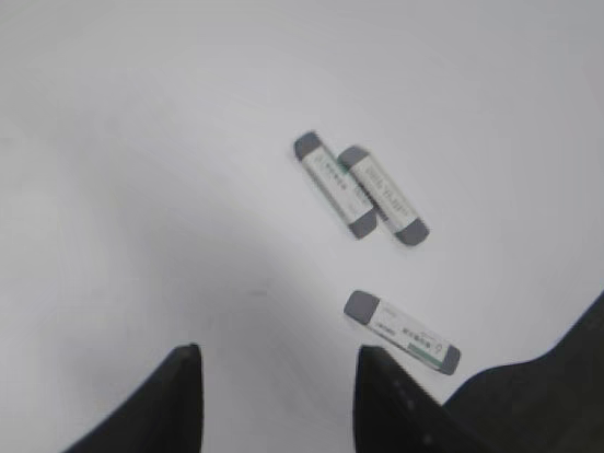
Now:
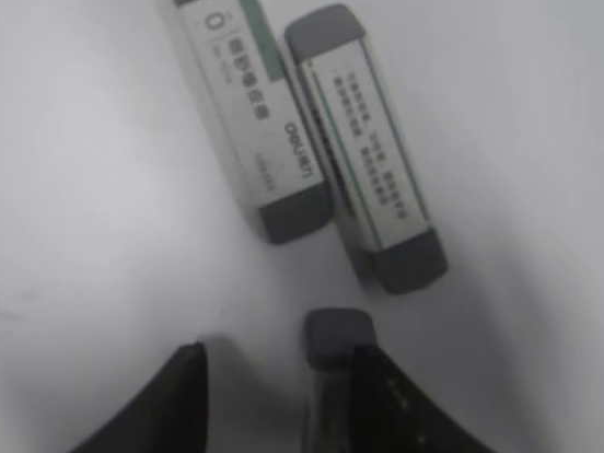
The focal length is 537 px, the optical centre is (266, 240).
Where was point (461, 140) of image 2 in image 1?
[415, 184]
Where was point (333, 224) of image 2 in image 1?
[379, 225]
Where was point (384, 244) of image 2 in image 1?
[402, 227]
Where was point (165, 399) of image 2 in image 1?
on the gripper
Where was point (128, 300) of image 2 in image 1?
[306, 277]
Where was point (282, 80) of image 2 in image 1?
[348, 174]
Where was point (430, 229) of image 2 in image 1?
[417, 217]
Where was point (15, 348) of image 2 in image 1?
[266, 309]
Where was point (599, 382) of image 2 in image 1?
[504, 270]
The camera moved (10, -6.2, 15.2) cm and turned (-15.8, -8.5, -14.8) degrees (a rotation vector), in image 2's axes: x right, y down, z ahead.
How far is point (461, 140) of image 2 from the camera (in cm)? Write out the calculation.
In image 1: (415, 184)
Lens distortion: small
Without the rotation = (415, 184) rotated by (15.8, 8.5, 14.8) degrees = (548, 77)
Parallax in x = 548 - 461 = 87 px
Pixels from centre = 548 - 266 = 282 px
Depth = (focal length * move right - pixels from centre * move ahead) / parallax = (537 * 10 - 282 * 15.2) / 87 = (5370 - 4286.4) / 87 = 1083.6 / 87 = 12.5 cm
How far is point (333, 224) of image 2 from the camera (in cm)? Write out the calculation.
In image 1: (379, 225)
Lens distortion: small
Without the rotation = (379, 225) rotated by (15.8, 8.5, 14.8) degrees = (492, 113)
Parallax in x = 492 - 333 = 159 px
Pixels from centre = 492 - 266 = 226 px
Depth = (focal length * move right - pixels from centre * move ahead) / parallax = (537 * 10 - 226 * 15.2) / 159 = (5370 - 3435.2) / 159 = 1934.8 / 159 = 12.2 cm
